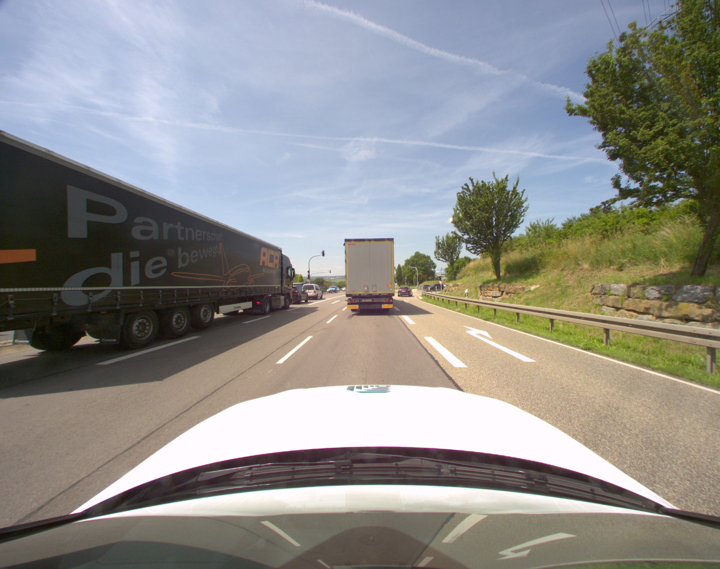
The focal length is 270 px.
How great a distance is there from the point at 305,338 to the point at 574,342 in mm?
7129

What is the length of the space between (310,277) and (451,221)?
85.0ft

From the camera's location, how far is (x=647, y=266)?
10.3 m

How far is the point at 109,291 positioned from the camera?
5.87 metres

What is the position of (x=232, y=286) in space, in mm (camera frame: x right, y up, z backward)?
(-5518, -144, -11212)

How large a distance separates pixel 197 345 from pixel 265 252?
8199 millimetres

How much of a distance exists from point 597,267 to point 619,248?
109 centimetres

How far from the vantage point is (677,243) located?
9.66 m

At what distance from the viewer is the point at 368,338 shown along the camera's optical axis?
7.87 m

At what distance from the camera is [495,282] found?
18181 mm

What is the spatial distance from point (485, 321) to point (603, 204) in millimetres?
5498

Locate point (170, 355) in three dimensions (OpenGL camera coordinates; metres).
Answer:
(-4.38, -1.62, -6.08)

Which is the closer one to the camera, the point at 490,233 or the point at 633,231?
the point at 633,231

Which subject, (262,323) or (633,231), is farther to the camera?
(633,231)

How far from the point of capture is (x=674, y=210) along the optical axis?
37.7ft

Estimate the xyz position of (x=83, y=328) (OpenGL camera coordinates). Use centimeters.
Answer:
(-716, -115, -685)

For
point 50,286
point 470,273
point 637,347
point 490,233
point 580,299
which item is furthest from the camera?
point 470,273

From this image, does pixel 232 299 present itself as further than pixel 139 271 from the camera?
Yes

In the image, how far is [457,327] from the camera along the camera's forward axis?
31.8ft

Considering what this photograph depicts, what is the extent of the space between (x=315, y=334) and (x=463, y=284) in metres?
21.5

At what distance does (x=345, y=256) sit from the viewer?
13.5 metres

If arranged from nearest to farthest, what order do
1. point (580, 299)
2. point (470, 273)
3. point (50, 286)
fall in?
point (50, 286) → point (580, 299) → point (470, 273)

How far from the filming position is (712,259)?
8371 mm
